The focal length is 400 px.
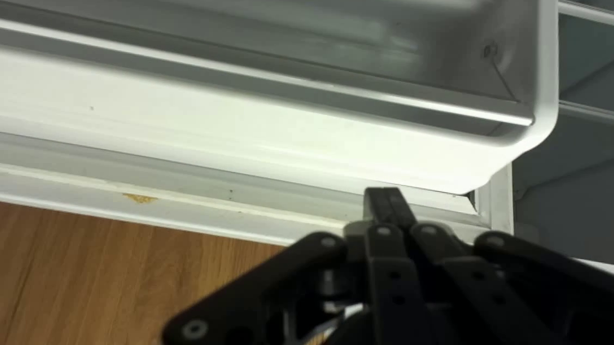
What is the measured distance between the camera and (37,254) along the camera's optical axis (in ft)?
1.195

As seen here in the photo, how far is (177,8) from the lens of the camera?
0.926ft

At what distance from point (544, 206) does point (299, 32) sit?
84.2 centimetres

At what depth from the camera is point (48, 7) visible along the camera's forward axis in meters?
0.274

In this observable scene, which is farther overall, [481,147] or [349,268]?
[481,147]

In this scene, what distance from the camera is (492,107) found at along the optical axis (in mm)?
193

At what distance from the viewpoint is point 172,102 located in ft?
0.676

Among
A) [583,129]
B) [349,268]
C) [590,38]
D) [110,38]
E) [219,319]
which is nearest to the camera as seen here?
[219,319]

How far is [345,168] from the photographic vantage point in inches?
9.59

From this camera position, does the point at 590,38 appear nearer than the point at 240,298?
No

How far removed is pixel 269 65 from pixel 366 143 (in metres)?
0.070

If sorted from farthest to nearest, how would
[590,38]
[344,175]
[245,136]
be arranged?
[590,38]
[344,175]
[245,136]

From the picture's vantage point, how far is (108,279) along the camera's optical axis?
0.367 m

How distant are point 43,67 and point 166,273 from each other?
235mm

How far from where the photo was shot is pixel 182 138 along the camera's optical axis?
0.773 ft

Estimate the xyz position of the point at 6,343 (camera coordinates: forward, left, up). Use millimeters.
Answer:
(338, 250, -143)

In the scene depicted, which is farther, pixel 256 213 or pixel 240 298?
pixel 256 213

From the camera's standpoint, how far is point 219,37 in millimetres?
281

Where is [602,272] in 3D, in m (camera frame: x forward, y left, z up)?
(0.106, -0.078, -0.026)

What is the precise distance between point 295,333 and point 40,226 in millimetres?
357

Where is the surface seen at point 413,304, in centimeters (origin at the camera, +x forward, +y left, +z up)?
(8.8, -2.3, -2.9)

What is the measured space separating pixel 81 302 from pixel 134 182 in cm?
18.2

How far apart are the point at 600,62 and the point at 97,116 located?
96.3 centimetres
